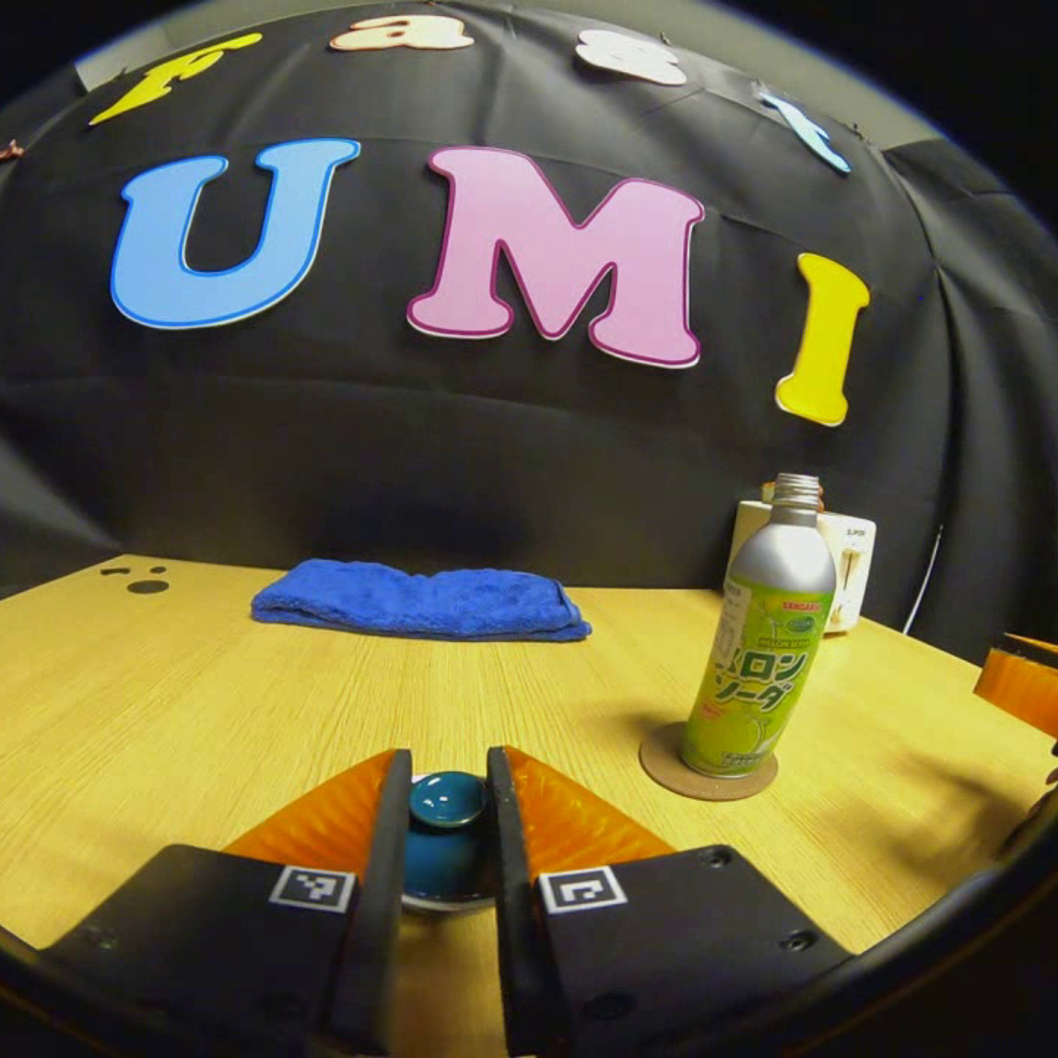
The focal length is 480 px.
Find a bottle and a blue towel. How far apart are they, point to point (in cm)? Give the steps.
Bottle: at (782, 575), depth ≈ 18.7 cm
Blue towel: at (357, 597), depth ≈ 50.2 cm
Gap across the image ≈ 26.9 cm
Depth gap = 50.2 - 18.7 = 31.5 cm
Total distance = sqrt(gap across the image^2 + depth gap^2) = sqrt(26.9^2 + 31.5^2) = 41.4 cm
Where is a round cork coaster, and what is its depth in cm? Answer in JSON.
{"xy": [670, 773], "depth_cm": 22.0}
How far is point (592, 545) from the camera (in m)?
0.637
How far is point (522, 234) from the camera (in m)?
0.472
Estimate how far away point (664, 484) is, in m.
0.607
